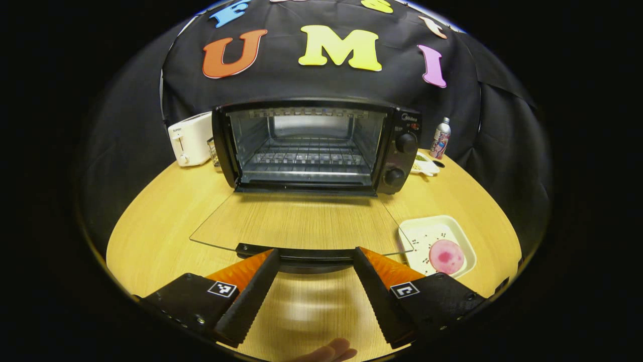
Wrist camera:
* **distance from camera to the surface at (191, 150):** 33.3 cm
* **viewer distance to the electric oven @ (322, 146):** 40.5 cm
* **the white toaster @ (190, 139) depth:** 31.2 cm
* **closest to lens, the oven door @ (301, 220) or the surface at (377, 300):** the surface at (377, 300)
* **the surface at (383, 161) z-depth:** 24.4 cm
